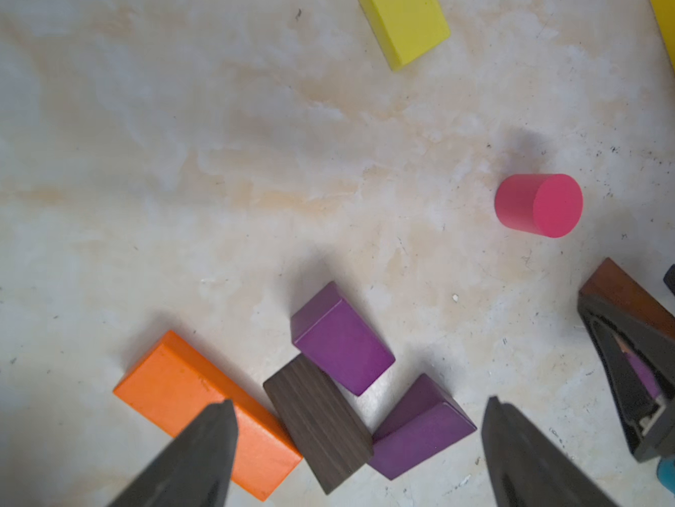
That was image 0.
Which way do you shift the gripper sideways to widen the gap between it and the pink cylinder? left
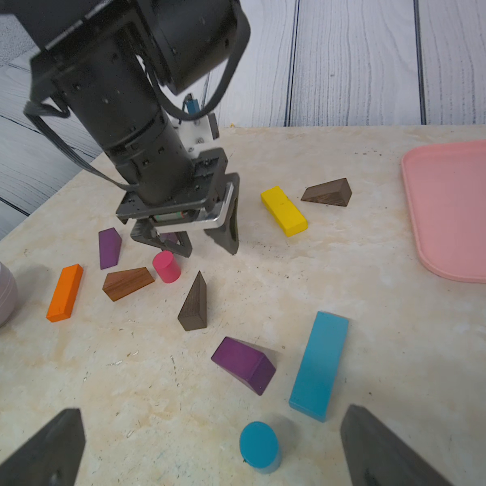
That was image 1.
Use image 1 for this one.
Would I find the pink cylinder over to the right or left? left
